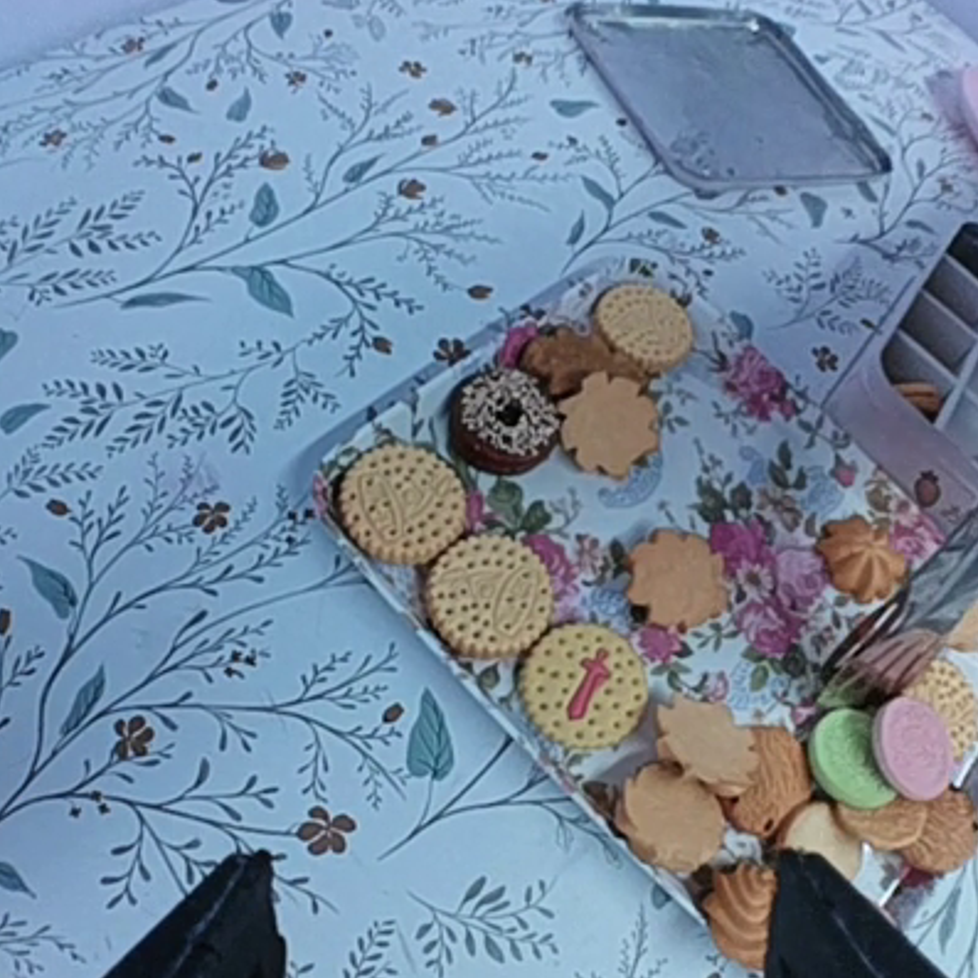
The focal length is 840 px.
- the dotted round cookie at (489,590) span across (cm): 4.7
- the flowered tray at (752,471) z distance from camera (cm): 37.1
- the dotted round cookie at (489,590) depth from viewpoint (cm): 30.7
